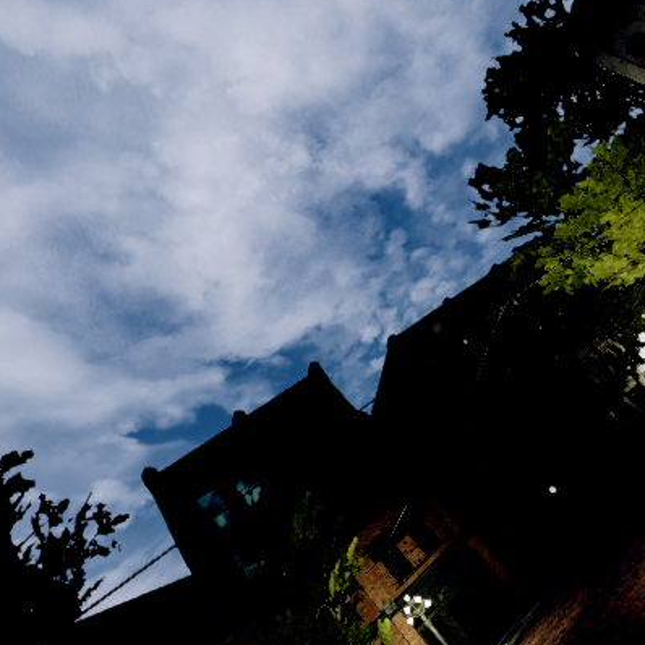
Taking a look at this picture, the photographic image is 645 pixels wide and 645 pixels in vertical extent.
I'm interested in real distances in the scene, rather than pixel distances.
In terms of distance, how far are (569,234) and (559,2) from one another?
12.3m

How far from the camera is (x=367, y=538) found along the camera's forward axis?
24.1 meters

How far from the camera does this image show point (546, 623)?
18.1 metres

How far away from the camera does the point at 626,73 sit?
12.6 metres

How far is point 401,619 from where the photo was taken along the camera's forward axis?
21800mm

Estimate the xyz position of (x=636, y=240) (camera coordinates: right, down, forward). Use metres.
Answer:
(8.02, -2.10, 13.03)

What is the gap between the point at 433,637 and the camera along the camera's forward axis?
854 inches

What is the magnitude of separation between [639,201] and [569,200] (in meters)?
1.59

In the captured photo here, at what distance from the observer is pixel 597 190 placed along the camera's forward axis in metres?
13.0

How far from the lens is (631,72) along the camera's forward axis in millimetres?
12457

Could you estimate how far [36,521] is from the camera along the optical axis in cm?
1094

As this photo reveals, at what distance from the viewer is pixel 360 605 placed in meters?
22.4

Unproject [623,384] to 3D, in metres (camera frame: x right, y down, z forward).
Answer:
(16.46, 3.39, 28.00)

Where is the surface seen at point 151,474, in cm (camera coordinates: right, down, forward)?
(-798, 708, 2462)
